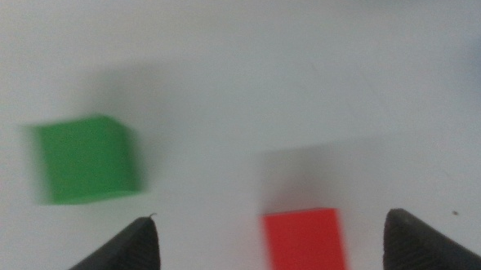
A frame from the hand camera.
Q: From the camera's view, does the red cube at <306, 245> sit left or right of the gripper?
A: Right
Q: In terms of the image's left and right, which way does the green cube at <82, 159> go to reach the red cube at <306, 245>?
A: Right
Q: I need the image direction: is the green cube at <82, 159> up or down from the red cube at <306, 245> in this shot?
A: Up
